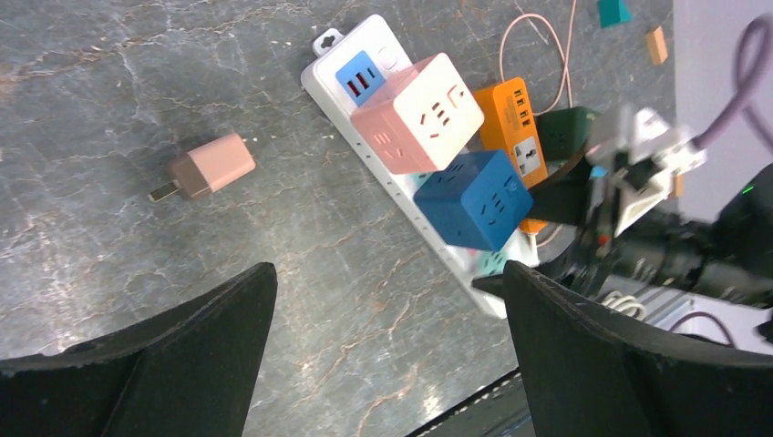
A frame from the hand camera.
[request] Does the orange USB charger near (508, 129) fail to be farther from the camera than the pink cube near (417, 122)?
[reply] no
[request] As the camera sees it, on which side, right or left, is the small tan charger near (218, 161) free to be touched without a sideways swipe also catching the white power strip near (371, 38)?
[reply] left
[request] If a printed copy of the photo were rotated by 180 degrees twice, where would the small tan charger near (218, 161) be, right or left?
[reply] left
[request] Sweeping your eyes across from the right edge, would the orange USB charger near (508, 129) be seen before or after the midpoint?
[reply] before
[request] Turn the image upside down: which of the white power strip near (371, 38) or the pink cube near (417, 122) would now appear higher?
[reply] the pink cube
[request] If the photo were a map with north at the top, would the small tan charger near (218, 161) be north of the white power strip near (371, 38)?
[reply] no
